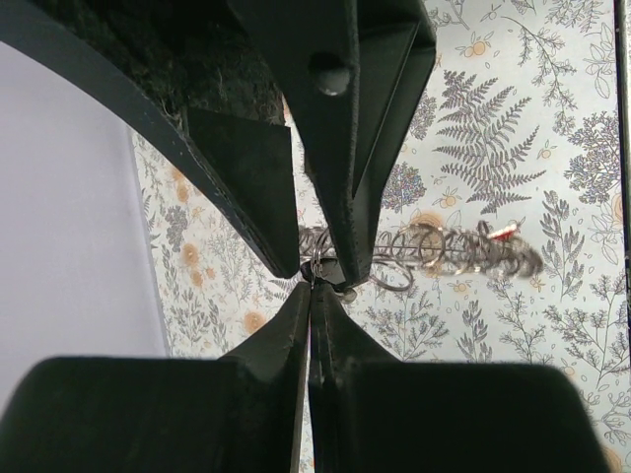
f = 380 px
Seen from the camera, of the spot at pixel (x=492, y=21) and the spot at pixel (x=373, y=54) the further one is the spot at pixel (x=492, y=21).
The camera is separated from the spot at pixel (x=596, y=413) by 37.8cm.
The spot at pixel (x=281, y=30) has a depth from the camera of 6.2cm.
